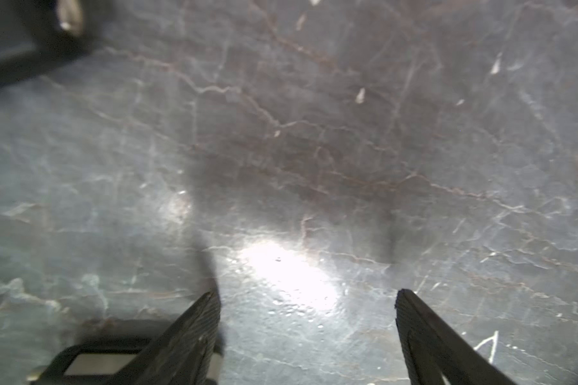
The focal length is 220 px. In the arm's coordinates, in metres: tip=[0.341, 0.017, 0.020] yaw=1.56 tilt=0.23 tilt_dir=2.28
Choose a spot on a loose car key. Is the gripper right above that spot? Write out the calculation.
Loose car key: at (100, 360)
Going straight down, the gripper lands at: (305, 291)
Error right in the picture ~ -0.087 m
Error up in the picture ~ -0.015 m
Picture right, in the arm's axes = (cos(yaw), sin(yaw)) = (cos(1.56), sin(1.56)) = (0.011, 1.000)
Picture up, in the arm's axes = (-sin(yaw), cos(yaw)) = (-1.000, 0.011)
Move = error right * picture right + error up * picture up = -0.087 * (0.011, 1.000) + (-0.015) * (-1.000, 0.011) = (0.014, -0.087) m
Goal = tip + move = (0.341, 0.017) + (0.014, -0.087) = (0.355, -0.070) m
Distance to move = sqrt(0.014**2 + (-0.087)**2) = 0.088 m
Lined up (within 0.02 m)? 0.088 >= 0.02, so no
